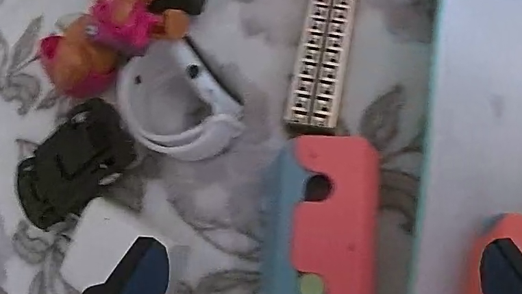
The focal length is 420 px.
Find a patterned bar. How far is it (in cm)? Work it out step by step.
Location: (324, 51)
Edge pixels: (296, 47), (349, 57)
Size in pixels = sqrt((349 - 296)^2 + (57 - 47)^2) = 54 px
Real size: about 2.3 cm
Distance = focal length * real size / size in pixels = 420 * 2.3 / 54 = 17.9 cm
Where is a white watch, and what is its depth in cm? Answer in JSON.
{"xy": [180, 102], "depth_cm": 18.9}
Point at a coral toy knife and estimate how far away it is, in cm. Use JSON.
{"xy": [324, 253], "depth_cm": 14.6}
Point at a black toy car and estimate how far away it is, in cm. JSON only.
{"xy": [74, 164], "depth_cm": 15.6}
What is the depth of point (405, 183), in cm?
17.3
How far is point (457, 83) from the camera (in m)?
0.18
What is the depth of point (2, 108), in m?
0.20
